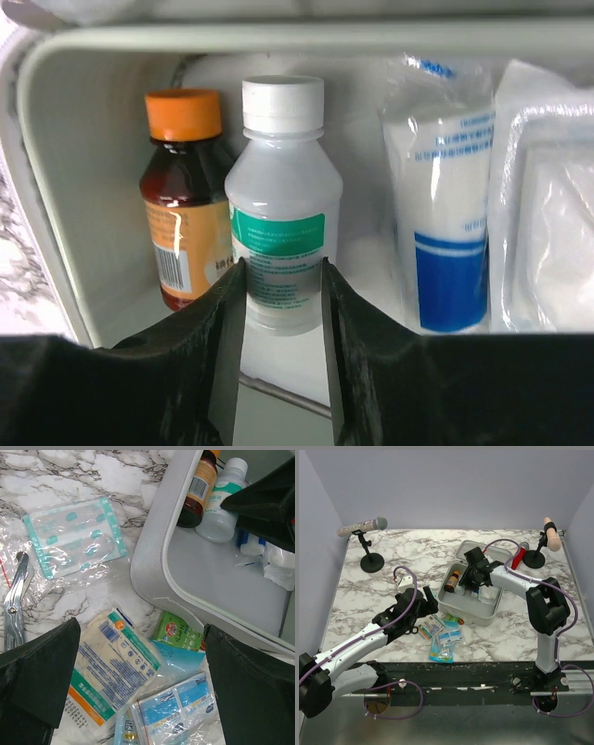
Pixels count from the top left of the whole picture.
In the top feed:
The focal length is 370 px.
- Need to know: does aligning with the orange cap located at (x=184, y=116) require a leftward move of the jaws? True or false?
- true
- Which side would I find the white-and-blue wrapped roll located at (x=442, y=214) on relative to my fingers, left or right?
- right
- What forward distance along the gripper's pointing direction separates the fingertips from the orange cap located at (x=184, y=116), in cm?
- approximately 3.9 centimetres
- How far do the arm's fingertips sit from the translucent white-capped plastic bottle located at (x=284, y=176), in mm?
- approximately 44 millimetres
